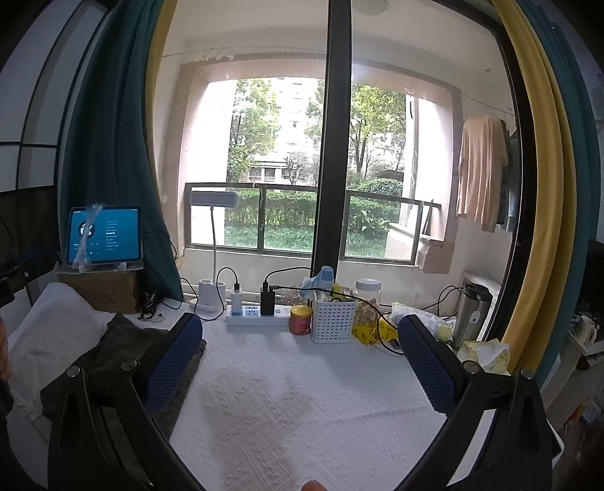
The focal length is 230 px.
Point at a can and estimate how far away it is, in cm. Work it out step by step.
Position in the image: (301, 319)
Endpoints: (298, 335), (302, 304)
Span in pixels = sqrt((302 - 298)^2 + (335 - 304)^2) = 31 px
Physical span: about 7.6 cm
Depth = focal length * physical span / span in pixels = 230 * 7.6 / 31 = 56.4 cm
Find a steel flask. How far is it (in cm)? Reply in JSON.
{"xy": [472, 315], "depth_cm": 37.7}
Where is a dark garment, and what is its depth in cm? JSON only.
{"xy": [113, 359], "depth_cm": 31.6}
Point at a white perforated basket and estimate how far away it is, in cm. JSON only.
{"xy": [332, 321], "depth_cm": 48.9}
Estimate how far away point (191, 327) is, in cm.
8.9
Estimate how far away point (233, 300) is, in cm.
56.6
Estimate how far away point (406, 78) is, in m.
1.156
